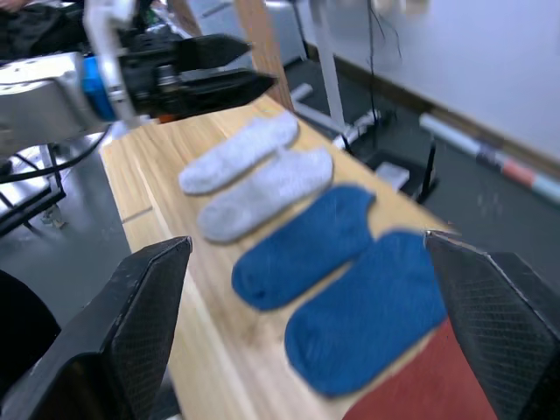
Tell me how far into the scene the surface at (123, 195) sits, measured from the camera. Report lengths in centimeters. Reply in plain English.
The distance between the lens and the surface at (123, 195) is 49.4 cm.
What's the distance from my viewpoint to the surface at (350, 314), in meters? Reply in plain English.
From the viewpoint of this photo, the surface at (350, 314) is 0.292 m away.
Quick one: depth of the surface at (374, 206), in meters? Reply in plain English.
The surface at (374, 206) is at a depth of 0.368 m.
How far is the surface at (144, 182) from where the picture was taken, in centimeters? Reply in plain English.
The distance between the lens and the surface at (144, 182) is 50.1 cm.
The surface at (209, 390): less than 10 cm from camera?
no
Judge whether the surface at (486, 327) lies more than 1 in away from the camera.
yes
